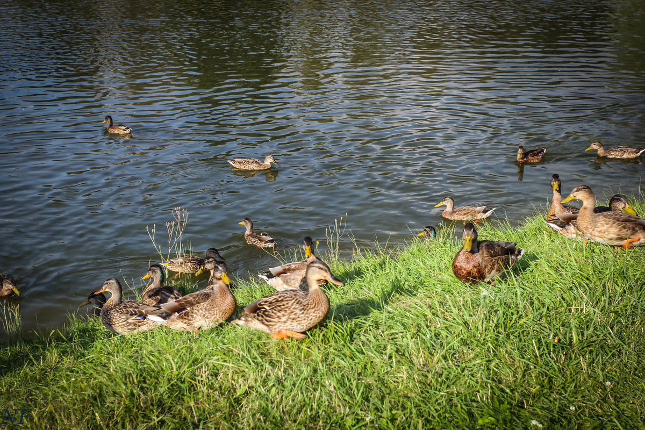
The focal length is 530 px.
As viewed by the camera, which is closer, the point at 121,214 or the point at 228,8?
the point at 121,214

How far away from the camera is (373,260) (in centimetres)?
795

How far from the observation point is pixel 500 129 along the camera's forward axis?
54.7 feet

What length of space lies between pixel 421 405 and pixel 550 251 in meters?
3.42

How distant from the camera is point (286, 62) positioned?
25500 mm

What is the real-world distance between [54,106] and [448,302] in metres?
18.7

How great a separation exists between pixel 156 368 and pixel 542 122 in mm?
15557

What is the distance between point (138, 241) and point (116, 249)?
48cm

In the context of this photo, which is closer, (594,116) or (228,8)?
(594,116)

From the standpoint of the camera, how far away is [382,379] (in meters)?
4.52

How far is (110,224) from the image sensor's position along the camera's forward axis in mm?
11617

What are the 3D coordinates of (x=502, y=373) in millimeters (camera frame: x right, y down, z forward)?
(1510, 1329, 4441)

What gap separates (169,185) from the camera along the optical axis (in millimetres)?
13484

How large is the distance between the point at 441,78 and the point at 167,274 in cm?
1657

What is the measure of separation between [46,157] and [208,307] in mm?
11883

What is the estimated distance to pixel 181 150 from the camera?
15.6m

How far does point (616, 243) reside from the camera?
6555 millimetres

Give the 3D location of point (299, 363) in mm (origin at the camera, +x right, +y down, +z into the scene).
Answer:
(-210, 1330, 4750)

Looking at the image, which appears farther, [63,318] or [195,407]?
[63,318]

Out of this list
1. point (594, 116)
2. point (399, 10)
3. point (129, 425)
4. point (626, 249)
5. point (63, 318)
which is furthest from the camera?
point (399, 10)

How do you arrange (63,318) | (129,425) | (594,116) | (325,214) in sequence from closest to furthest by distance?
(129,425), (63,318), (325,214), (594,116)

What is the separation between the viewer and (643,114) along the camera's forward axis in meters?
17.1

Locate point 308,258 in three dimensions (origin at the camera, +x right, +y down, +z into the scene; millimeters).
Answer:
(-225, 691, 8344)
